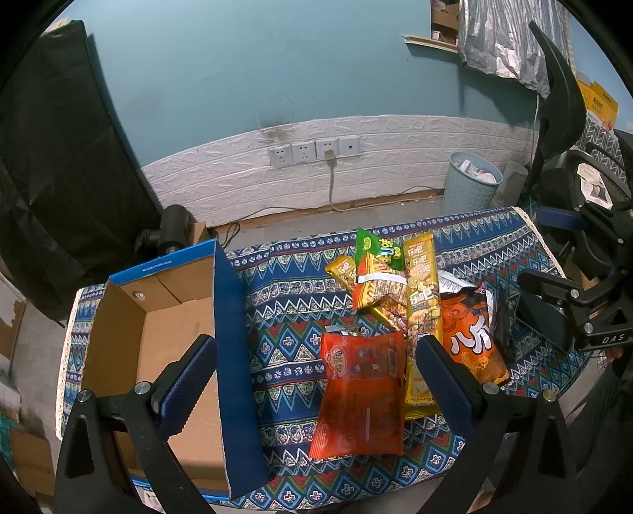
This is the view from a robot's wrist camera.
The image puts the surface at [275, 423] at a depth of 244mm.
The camera sees the surface at [137, 327] at a depth of 337mm.
The image puts the surface at [288, 416] at a depth of 245mm.
